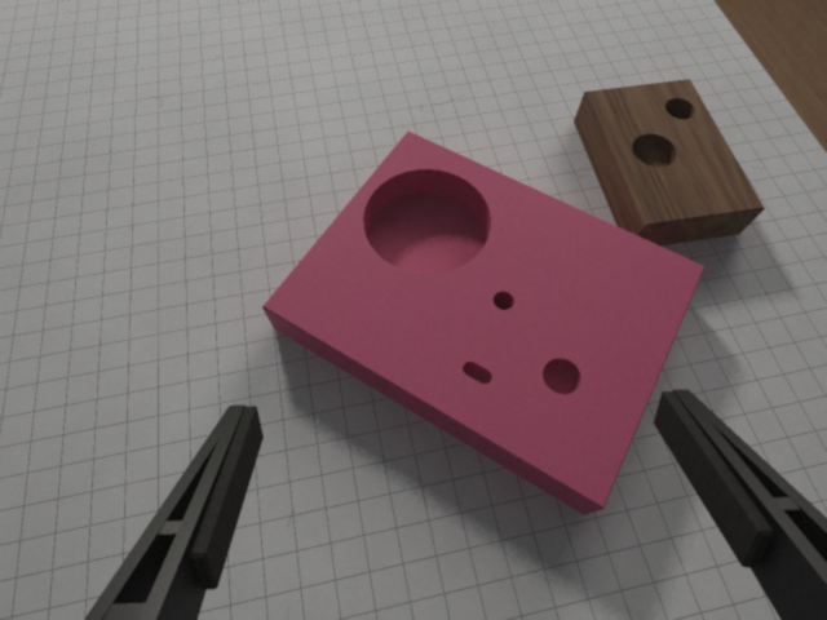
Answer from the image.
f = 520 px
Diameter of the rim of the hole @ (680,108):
13mm
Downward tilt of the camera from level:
64°
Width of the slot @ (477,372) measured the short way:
5mm
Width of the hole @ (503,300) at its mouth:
7mm
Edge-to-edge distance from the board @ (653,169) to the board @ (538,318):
7mm
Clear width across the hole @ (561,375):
12mm
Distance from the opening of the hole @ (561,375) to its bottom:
7mm
